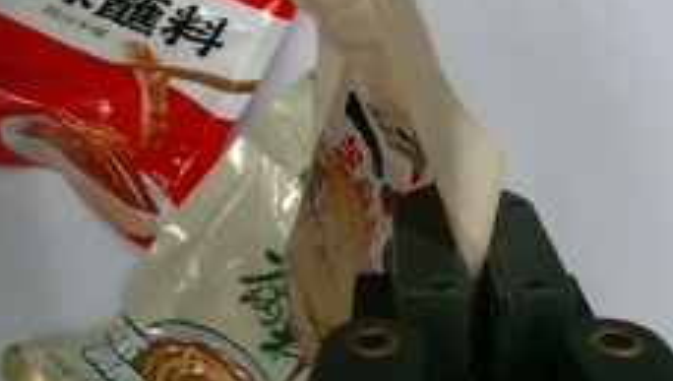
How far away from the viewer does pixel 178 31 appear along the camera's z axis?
293mm

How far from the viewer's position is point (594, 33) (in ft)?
1.127

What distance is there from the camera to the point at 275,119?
266 millimetres

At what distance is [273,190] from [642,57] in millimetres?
224

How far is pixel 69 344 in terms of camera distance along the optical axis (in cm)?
24.7

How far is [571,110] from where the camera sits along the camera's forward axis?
328 millimetres

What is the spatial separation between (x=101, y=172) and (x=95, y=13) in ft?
0.248

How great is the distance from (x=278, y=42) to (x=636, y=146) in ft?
0.636

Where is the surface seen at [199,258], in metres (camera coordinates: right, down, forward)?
(-0.053, 0.027, 0.256)

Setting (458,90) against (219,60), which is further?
(458,90)

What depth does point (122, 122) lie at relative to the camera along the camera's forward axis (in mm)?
263

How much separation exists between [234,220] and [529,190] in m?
0.145

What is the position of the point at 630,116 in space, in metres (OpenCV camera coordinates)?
(0.159, -0.040, 0.333)

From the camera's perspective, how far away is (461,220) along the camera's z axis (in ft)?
0.286

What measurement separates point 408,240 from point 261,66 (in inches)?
8.63

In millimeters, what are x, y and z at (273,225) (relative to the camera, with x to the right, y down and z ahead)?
(-26, 15, 270)

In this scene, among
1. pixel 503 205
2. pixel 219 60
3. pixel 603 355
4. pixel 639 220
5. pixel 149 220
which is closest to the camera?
pixel 603 355

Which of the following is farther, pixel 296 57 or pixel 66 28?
pixel 296 57

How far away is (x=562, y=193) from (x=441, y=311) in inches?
10.18

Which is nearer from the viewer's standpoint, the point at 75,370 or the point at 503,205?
the point at 503,205

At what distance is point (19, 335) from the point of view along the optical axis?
25.8cm

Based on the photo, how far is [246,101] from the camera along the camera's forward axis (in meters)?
0.287

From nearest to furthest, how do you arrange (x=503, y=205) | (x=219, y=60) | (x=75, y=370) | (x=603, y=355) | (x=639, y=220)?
(x=603, y=355)
(x=503, y=205)
(x=75, y=370)
(x=219, y=60)
(x=639, y=220)
